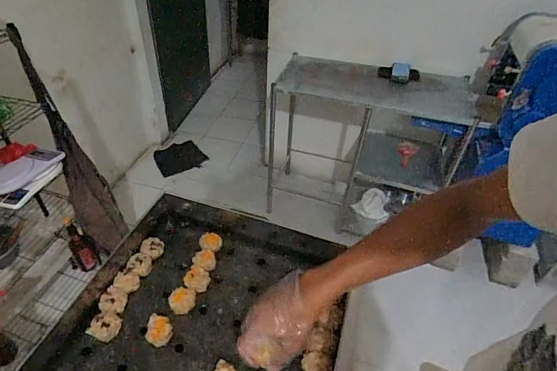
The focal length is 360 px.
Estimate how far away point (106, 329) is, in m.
0.570
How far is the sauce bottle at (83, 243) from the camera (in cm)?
143.1
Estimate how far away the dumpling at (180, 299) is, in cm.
62.2
